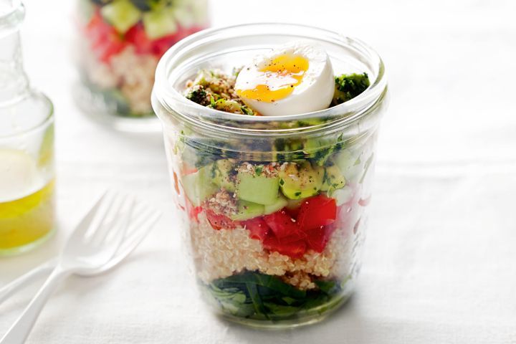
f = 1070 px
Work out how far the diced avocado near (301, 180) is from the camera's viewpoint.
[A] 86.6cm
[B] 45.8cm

B

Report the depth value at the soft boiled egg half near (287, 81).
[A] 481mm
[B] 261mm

A

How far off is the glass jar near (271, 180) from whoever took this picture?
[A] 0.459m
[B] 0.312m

A

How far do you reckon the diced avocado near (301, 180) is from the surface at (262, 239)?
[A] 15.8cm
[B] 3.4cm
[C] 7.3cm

B

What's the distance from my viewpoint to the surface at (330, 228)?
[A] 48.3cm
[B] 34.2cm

A

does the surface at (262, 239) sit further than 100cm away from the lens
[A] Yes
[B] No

B

